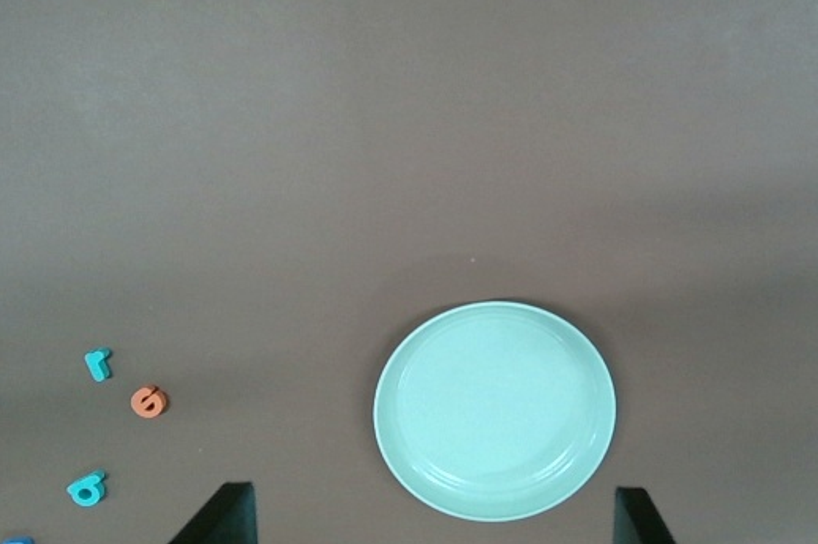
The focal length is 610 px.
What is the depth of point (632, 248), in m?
0.49
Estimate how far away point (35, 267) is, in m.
0.48
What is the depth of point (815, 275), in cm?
50.1
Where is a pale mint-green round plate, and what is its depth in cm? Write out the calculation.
Position in the image: (496, 406)
Endpoints: (375, 411), (615, 411)
Size in the image = 615 - 375 = 240 px
Real size: about 19.7 cm
Depth = focal length * real size / size in the image = 610 * 19.7 / 240 = 50.1 cm
